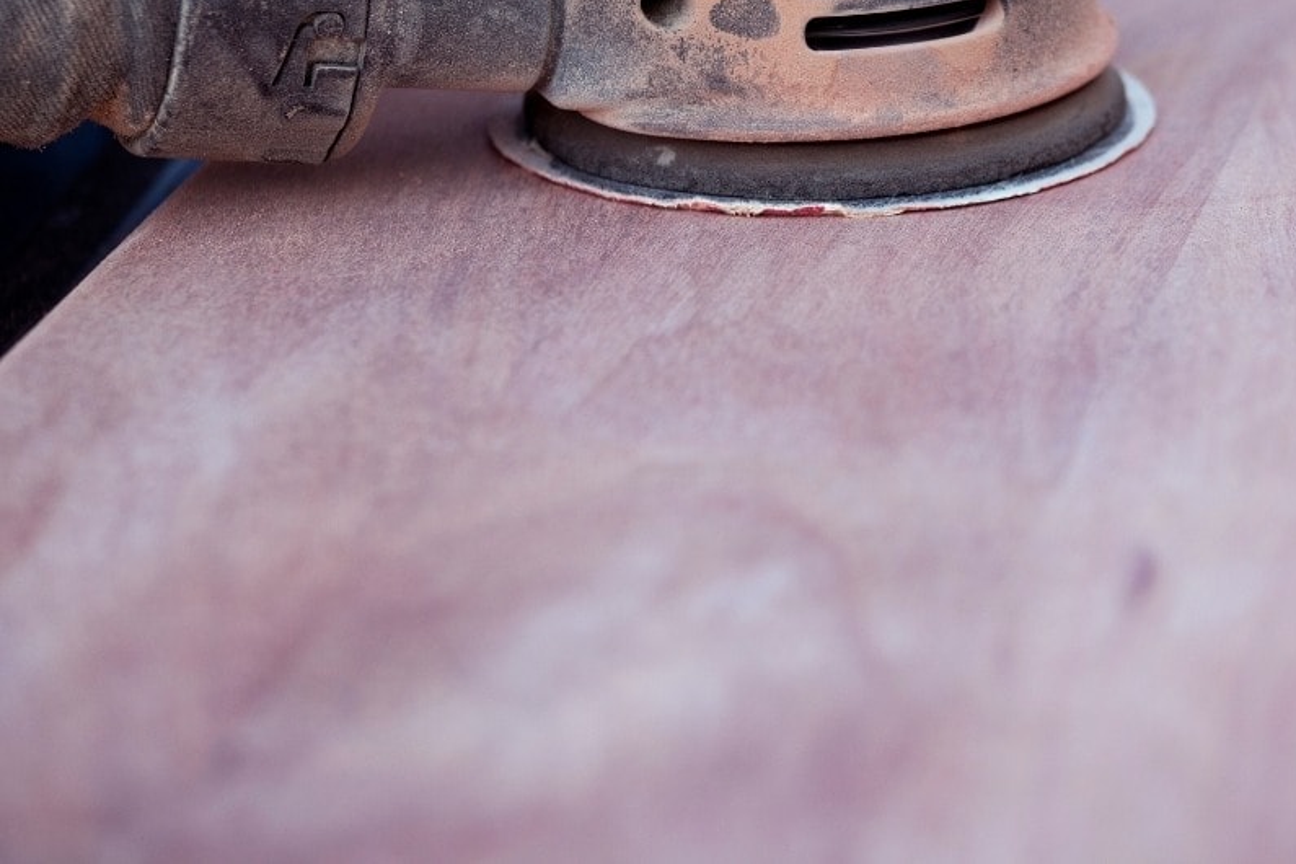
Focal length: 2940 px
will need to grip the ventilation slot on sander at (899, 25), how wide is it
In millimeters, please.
~6 mm
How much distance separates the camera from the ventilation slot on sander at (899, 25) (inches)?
~21.9 in
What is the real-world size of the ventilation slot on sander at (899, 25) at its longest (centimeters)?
~3.8 cm
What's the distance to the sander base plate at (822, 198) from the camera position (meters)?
~0.554 m
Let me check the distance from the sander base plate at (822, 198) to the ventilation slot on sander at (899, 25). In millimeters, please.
~36 mm
